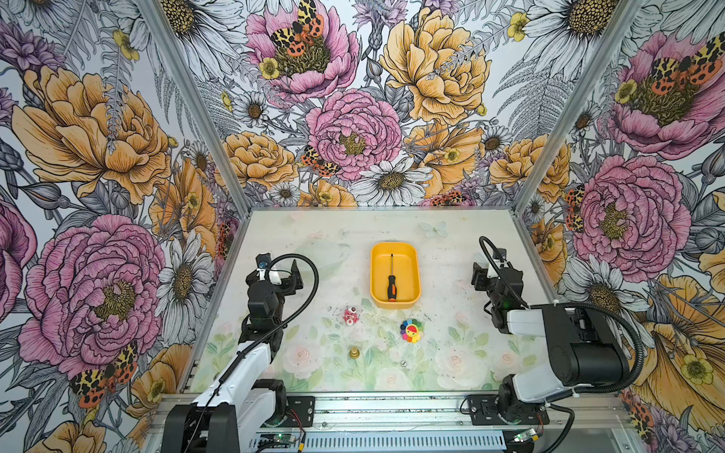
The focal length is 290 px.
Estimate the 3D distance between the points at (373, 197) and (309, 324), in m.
0.59
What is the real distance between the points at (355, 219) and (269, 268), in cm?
57.1
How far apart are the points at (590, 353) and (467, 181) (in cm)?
83.0
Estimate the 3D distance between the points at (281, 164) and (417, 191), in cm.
55.9
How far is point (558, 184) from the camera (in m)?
1.02
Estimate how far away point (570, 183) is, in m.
0.97
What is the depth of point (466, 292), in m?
0.99
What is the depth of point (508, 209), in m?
1.27
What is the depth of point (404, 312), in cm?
94.2
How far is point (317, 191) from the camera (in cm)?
121.6
